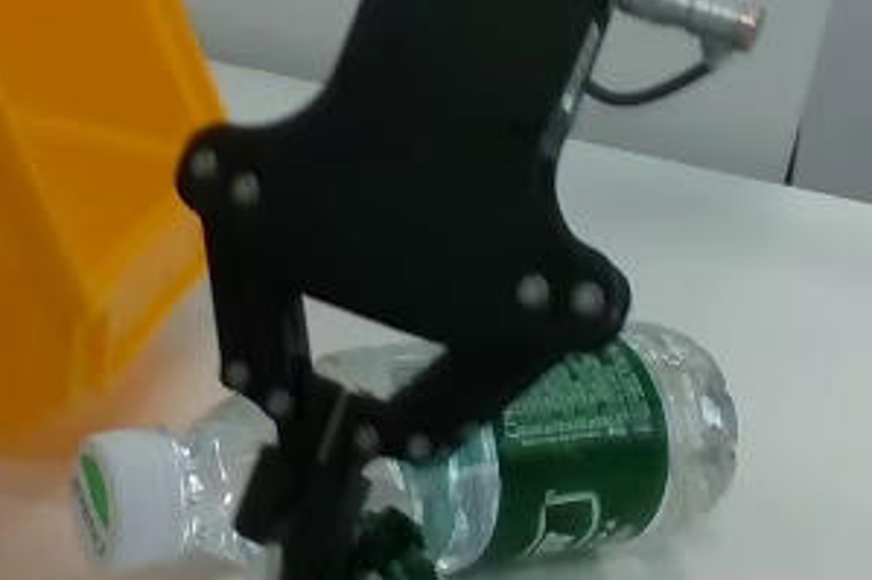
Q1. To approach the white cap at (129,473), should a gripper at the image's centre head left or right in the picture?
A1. Left

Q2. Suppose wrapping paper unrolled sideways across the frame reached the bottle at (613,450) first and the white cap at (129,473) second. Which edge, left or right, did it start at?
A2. Right

